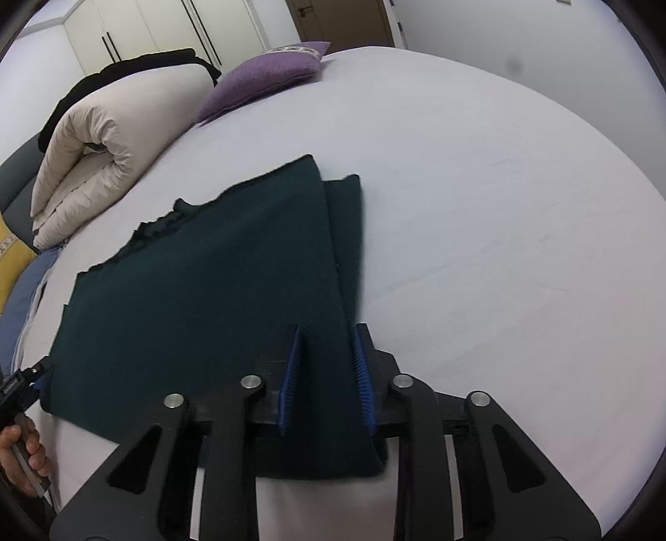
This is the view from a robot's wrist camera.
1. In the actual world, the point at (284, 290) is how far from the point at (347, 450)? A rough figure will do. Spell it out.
One hundred one millimetres.
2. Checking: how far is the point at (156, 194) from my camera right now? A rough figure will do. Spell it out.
Four hundred twenty-four millimetres.
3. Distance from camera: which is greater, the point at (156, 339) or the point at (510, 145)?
The point at (510, 145).
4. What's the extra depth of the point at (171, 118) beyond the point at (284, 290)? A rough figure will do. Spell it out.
Four hundred sixty-three millimetres.
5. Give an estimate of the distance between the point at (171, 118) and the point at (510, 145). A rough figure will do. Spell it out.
Eight hundred ninety-four millimetres.
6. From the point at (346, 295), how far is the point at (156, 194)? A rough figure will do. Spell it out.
Four hundred seventy-one millimetres.
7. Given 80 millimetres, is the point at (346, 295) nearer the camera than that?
No.
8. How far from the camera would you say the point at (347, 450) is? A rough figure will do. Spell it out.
One hundred millimetres.
